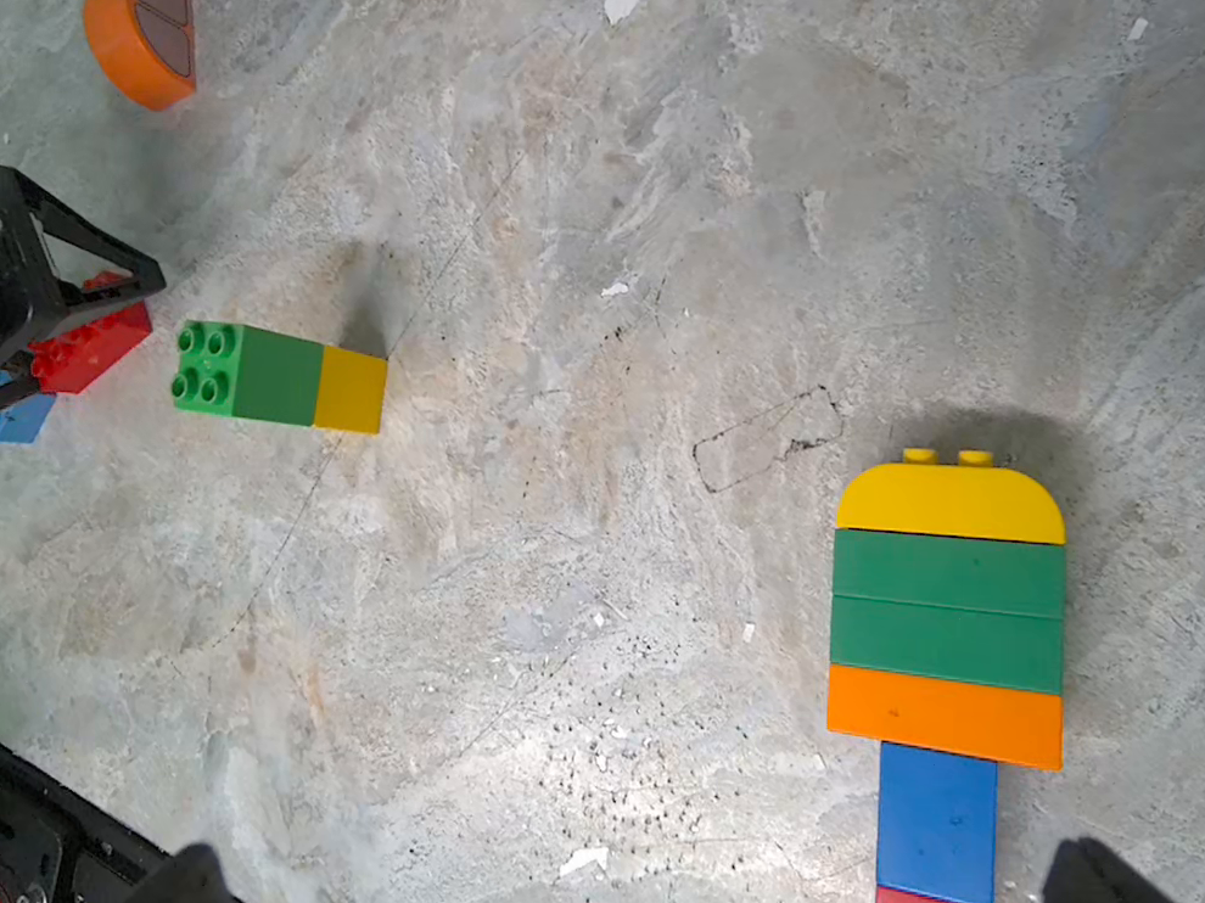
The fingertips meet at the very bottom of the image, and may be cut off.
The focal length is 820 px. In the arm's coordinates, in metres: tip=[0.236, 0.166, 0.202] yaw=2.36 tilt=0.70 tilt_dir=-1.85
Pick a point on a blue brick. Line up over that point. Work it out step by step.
Blue brick: pixel (937, 791)
Going straight down, the gripper lands at: (838, 683)
Gap right in the picture ≈ 0.027 m
Gap up in the picture ≈ -0.027 m
Picture right, in the arm's axes = (cos(yaw), sin(yaw)) = (cos(2.36), sin(2.36)) = (-0.710, 0.704)
Picture up, in the arm's axes = (-sin(yaw), cos(yaw)) = (-0.704, -0.710)
Move = gap right × picture right + gap up × picture up = 0.027 × (-0.710, 0.704) + (-0.027) × (-0.704, -0.710) = (0.000, 0.038) m
New position = tip + move = (0.236, 0.166) + (0.000, 0.038) = (0.236, 0.204) m
Length of the move = √(0.000² + 0.038²) = 0.038 m
Already lined up (within 0.02 m)? 0.038 ≥ 0.02, so no
